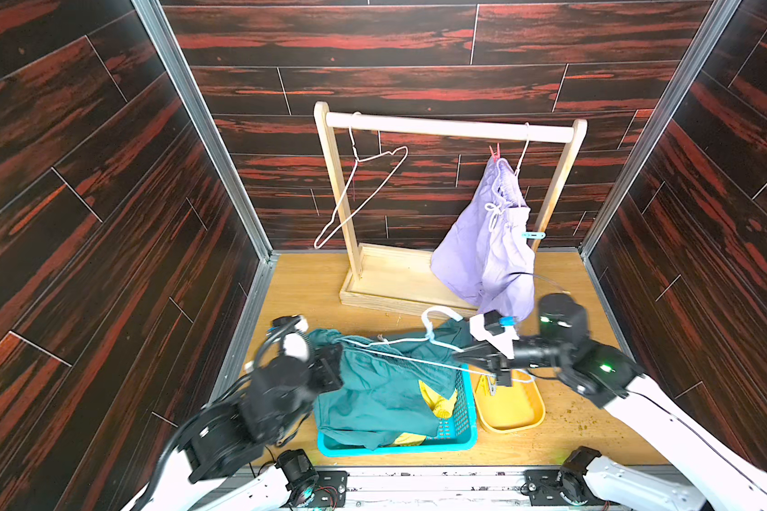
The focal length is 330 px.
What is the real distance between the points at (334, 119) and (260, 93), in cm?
28.8
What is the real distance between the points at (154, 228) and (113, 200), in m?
0.103
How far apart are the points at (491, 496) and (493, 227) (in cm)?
61.5
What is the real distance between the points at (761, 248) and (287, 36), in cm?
105.5
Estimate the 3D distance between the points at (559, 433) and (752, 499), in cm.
46.7
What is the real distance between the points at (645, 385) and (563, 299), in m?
0.158
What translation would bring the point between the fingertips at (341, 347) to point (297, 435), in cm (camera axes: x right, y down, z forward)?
-4.0, 11.0, -13.1
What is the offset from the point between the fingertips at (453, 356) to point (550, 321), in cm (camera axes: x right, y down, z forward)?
13.0, -7.9, -11.4
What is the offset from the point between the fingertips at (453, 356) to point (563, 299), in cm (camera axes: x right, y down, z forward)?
15.9, -11.0, -9.4
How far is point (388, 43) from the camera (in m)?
0.741
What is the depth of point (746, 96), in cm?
65.5
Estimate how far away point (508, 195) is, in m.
0.850
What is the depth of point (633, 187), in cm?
101.7
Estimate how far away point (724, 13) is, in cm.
69.4
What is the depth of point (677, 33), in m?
0.741
